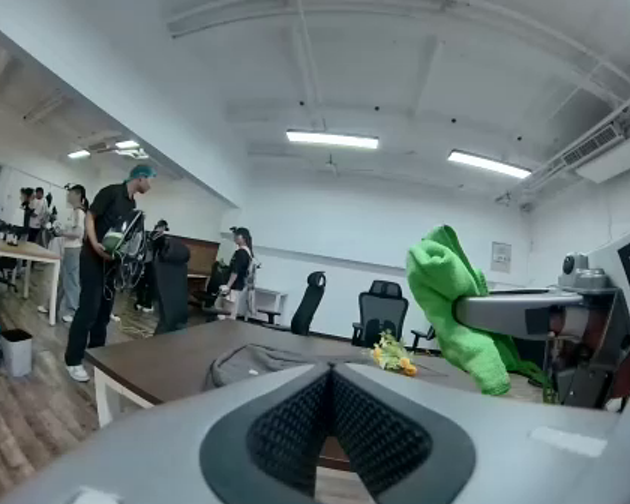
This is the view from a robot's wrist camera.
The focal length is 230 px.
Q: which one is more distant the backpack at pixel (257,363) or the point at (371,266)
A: The point at (371,266) is further away.
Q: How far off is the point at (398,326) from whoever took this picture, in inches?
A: The camera is 83.0 inches from the point at (398,326).
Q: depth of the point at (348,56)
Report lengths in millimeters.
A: 2058 millimeters.
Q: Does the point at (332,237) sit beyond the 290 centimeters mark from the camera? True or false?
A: true
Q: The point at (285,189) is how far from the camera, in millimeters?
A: Around 4232 millimeters.
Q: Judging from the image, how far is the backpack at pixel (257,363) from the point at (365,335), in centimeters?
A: The distance is about 171.4 centimeters.
